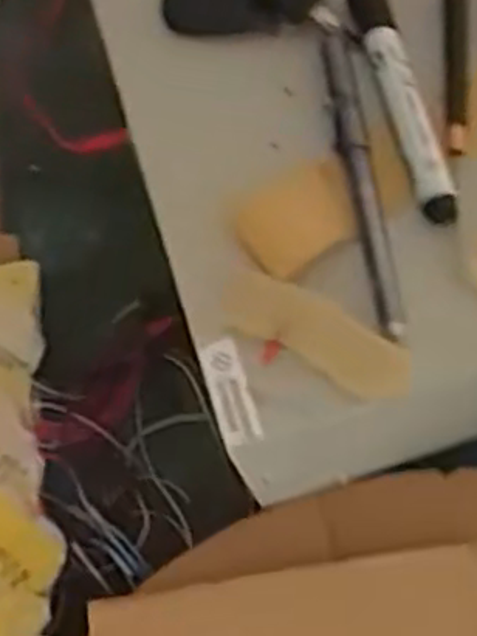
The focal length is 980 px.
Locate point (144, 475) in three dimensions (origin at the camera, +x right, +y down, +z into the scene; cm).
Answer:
(-5.0, 8.3, 52.4)

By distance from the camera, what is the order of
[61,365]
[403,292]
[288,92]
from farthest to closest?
[61,365] > [288,92] > [403,292]

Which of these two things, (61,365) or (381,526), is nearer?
(381,526)

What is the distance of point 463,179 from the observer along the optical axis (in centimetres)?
42.8

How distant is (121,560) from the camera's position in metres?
0.498

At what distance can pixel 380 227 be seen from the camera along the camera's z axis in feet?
1.350

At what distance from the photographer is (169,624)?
0.466 m

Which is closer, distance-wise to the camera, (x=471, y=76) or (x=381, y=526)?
(x=471, y=76)

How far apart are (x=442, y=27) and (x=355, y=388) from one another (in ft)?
0.613

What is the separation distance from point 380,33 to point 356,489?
222 mm

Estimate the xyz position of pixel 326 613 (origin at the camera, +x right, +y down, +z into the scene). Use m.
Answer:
(0.041, 0.139, 0.462)

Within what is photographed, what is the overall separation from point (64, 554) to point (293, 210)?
208mm

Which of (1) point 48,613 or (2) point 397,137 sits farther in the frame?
(1) point 48,613

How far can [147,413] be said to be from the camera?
535 millimetres

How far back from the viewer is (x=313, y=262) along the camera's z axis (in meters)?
0.411

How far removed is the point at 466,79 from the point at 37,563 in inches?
12.20

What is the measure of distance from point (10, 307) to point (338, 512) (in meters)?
0.213

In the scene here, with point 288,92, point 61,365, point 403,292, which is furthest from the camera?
point 61,365

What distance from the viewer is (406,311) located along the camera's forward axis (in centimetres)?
39.6

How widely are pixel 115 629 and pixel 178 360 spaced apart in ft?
0.474

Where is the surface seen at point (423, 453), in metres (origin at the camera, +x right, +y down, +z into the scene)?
(0.096, 0.070, 0.502)

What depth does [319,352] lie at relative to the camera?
39.6cm

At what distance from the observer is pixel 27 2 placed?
651 millimetres
